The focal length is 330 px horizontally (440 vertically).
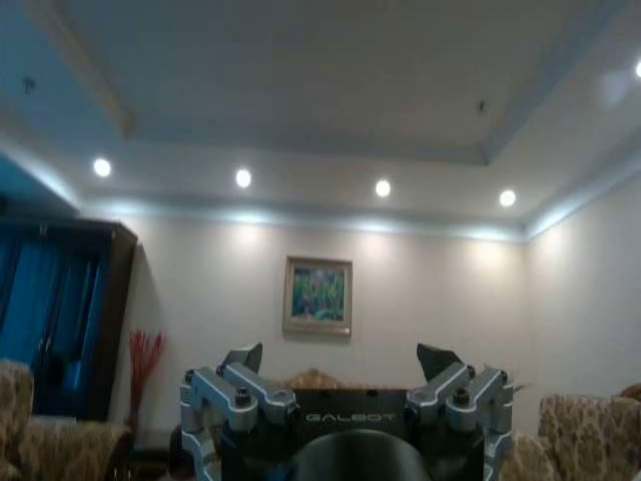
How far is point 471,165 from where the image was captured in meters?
3.191

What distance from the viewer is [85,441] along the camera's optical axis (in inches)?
81.84

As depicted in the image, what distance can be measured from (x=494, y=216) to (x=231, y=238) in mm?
3300

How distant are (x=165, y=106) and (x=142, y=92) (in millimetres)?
194

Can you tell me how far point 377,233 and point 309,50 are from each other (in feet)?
6.968

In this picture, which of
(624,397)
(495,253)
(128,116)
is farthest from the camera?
(495,253)

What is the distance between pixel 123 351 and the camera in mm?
3616

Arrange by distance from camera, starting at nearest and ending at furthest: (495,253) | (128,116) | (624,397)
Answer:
(624,397)
(128,116)
(495,253)

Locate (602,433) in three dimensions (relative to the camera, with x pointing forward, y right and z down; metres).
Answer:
(2.001, 1.729, 0.878)

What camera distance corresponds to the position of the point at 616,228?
2.867 metres

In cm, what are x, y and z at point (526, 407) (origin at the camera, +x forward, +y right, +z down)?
(364.4, 229.2, 137.8)

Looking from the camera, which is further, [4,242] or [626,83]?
[4,242]

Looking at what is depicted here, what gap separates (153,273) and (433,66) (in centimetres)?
339.9

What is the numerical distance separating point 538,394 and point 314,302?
2.646m

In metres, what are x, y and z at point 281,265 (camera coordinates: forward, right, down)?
(3.928, -0.505, 0.180)

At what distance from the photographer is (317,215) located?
407.1 centimetres

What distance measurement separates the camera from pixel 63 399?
3129mm

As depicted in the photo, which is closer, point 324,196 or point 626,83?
point 626,83

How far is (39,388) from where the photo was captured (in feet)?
10.246

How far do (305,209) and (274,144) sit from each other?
1.050 meters

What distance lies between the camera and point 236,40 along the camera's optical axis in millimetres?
2293

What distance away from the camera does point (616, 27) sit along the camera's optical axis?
1953mm

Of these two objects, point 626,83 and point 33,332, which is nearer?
point 626,83
